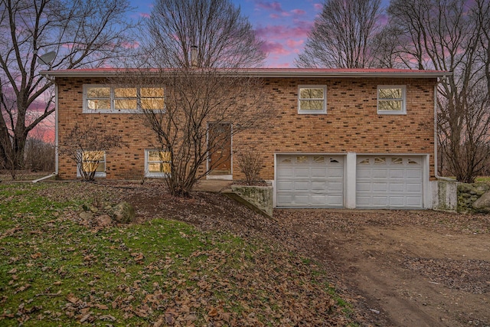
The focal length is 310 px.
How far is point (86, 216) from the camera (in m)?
5.551
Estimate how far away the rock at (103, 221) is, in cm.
536.3
